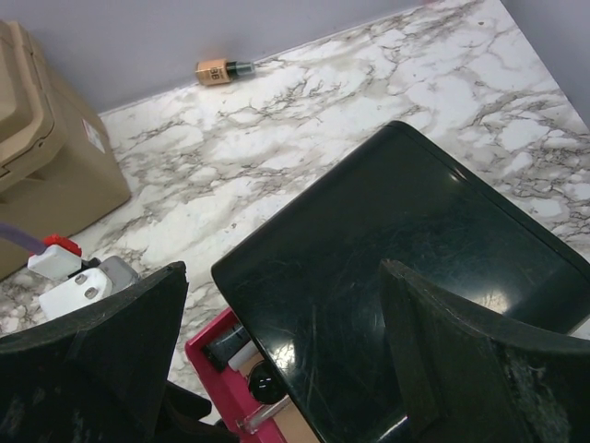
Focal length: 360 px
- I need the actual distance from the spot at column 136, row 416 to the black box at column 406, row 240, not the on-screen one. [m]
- 0.190 metres
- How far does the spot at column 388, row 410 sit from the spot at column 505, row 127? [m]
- 0.401 metres
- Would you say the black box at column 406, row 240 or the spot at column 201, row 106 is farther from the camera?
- The spot at column 201, row 106
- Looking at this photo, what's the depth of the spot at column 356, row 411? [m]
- 0.211 metres
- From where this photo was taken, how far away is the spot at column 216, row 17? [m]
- 0.542 metres
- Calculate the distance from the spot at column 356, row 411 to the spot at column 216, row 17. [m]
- 0.560 metres
